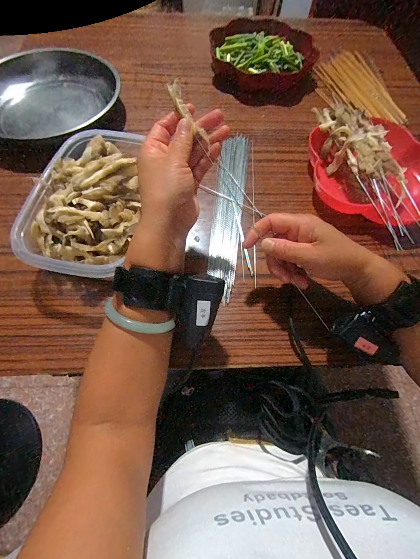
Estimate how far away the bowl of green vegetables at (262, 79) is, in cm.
53.5
